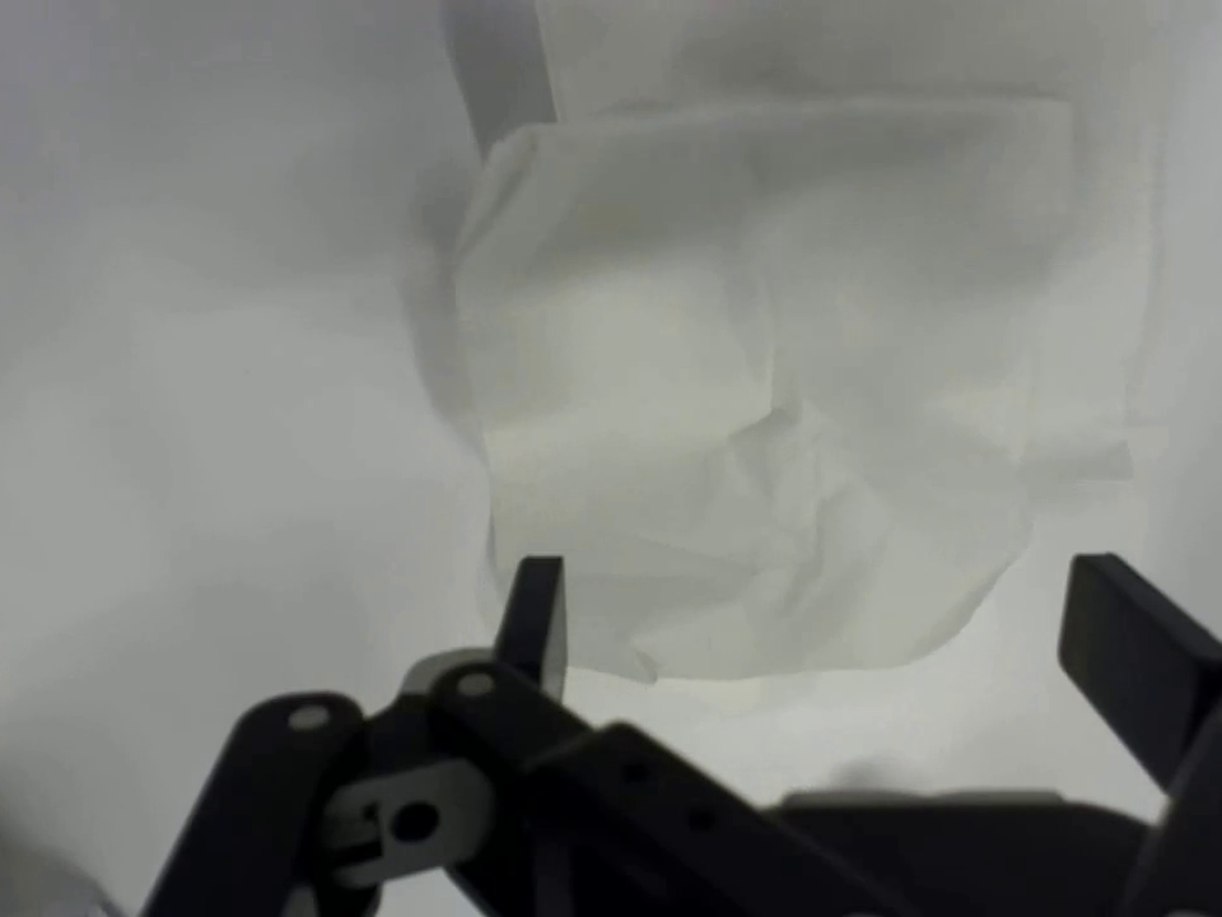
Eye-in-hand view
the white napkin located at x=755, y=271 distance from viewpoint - 18.8 cm
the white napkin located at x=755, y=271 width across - 11.9 cm
